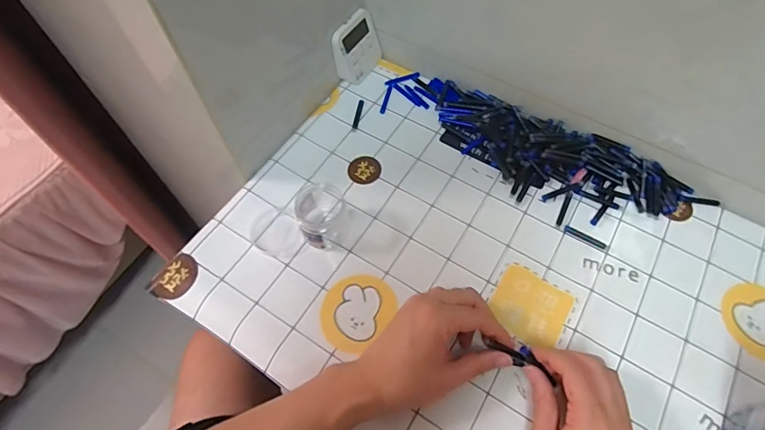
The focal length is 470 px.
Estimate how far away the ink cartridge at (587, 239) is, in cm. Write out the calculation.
Opposite edges: (563, 227), (606, 249)
True size ≈ 5.4 cm
Size in the image = √((606 − 563)² + (249 − 227)²) = 48 px
Distance from the camera = focal length × true size ÷ size in the image = 470 × 5.4 ÷ 48 = 52.9 cm
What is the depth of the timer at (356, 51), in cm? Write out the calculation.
Opposite edges: (358, 8), (358, 83)
True size ≈ 10.1 cm
Size in the image = 83 − 8 = 75 px
Distance from the camera = focal length × true size ÷ size in the image = 470 × 10.1 ÷ 75 = 63.3 cm
